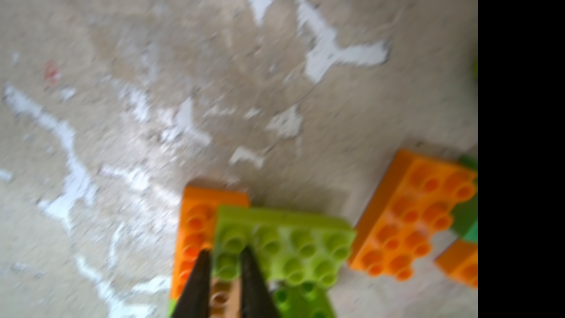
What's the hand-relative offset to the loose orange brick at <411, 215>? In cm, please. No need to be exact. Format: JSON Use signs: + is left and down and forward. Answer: {"left_cm": -9, "down_cm": -1, "forward_cm": 1}
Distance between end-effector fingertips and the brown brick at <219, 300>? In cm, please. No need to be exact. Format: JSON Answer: {"value_cm": 2}
